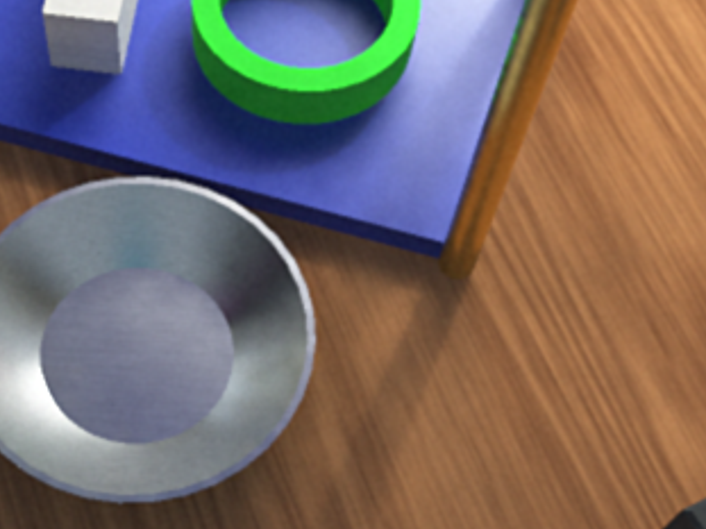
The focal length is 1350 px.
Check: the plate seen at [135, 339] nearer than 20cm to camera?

No.

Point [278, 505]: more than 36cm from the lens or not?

Yes.

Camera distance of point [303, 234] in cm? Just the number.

58.0

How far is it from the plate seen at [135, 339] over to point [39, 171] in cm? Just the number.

9.5

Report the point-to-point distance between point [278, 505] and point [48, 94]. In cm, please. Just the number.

20.9

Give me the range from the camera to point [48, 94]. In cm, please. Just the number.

58.5

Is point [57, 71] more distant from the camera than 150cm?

No.

